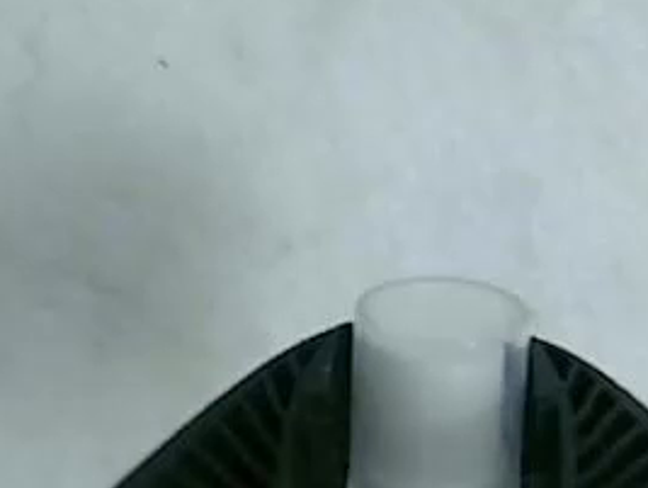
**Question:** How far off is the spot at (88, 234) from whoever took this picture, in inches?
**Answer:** 6.9in

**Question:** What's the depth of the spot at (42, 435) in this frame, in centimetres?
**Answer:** 17.7cm

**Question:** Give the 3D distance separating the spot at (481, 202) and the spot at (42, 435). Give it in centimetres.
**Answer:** 7.7cm

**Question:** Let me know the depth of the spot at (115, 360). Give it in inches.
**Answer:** 6.9in

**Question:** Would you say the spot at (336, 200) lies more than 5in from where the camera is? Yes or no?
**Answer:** yes

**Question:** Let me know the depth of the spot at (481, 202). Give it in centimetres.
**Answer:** 17.7cm

